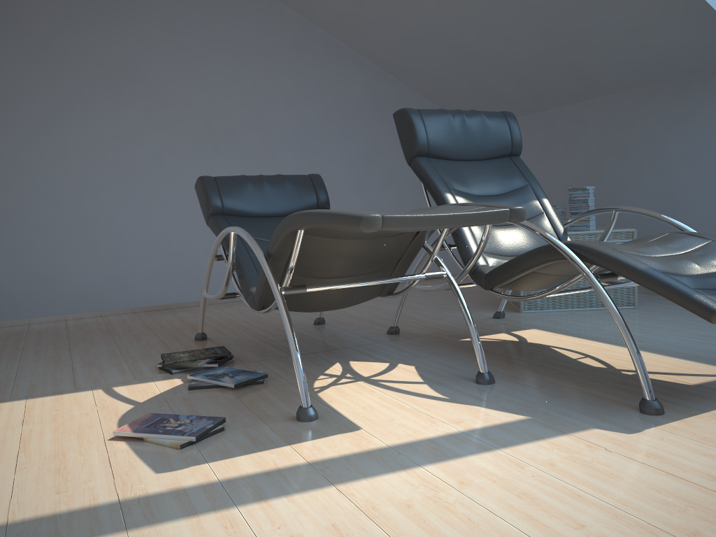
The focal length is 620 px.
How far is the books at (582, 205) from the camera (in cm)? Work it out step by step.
Endpoints: (581, 187), (583, 231)
Physical size ≈ 29.8 cm
Size in pixels = √((583 - 581)² + (231 - 187)²) = 44 px
Distance from the camera = focal length × physical size / size in pixels = 620 × 29.8 / 44 = 419.9 cm
